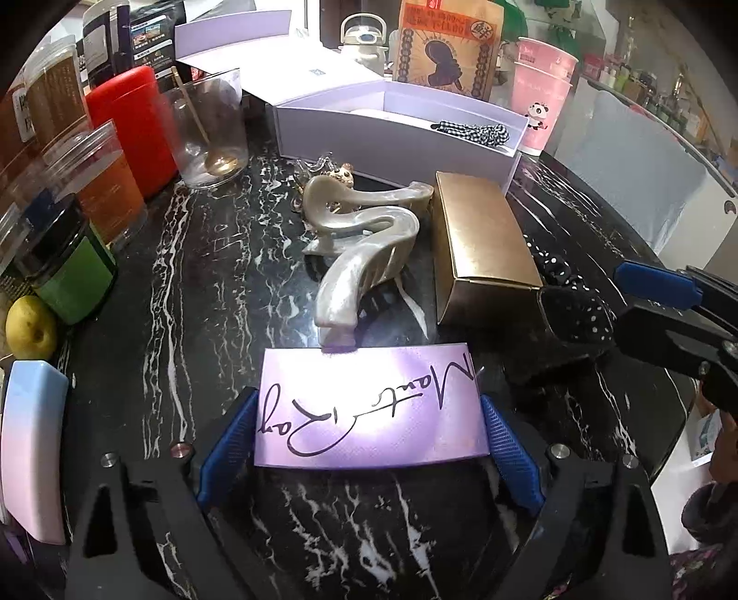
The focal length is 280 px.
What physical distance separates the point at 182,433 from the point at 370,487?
0.090 m

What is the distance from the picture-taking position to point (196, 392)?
11.7cm

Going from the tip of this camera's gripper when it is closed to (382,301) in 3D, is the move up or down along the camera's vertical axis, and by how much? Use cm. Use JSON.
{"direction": "up", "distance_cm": 4.1}

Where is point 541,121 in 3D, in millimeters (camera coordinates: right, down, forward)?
(235, -259, 265)

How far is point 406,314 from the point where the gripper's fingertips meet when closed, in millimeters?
43

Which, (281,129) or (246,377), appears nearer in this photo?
(246,377)

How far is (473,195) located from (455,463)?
0.145 metres

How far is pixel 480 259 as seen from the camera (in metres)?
0.119

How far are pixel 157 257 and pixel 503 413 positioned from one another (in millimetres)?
240

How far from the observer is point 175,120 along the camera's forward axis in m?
0.153

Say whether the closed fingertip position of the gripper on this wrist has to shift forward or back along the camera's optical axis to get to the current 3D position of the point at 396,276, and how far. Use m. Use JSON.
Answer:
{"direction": "forward", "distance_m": 0.032}

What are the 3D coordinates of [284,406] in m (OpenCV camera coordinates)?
(-0.032, 0.036, 0.101)

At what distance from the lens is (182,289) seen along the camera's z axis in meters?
0.153

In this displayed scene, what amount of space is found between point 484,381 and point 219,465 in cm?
11.7

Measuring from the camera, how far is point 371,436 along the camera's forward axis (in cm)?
9.6

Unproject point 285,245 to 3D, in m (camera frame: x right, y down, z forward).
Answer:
(-0.054, -0.044, 0.176)

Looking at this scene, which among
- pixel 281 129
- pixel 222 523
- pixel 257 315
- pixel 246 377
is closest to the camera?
pixel 222 523

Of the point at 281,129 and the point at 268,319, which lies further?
the point at 281,129

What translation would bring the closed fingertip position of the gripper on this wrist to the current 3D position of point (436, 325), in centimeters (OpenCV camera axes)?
(3.5, -2.8, 1.3)

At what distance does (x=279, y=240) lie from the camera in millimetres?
179

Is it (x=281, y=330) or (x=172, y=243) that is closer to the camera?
(x=281, y=330)

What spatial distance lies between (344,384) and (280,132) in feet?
0.847

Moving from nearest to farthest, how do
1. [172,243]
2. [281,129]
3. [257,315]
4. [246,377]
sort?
1. [246,377]
2. [257,315]
3. [172,243]
4. [281,129]

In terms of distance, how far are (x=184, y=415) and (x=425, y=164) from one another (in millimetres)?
225

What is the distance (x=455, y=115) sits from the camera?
1.037ft

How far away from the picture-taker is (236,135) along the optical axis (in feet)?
0.676

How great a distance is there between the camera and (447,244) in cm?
13.0
